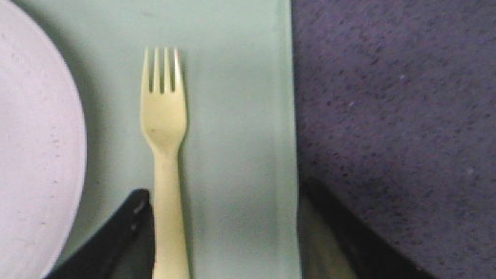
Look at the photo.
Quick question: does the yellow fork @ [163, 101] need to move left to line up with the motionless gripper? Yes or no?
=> No
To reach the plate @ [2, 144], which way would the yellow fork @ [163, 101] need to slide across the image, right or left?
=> Left
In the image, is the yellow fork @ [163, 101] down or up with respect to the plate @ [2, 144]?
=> Up
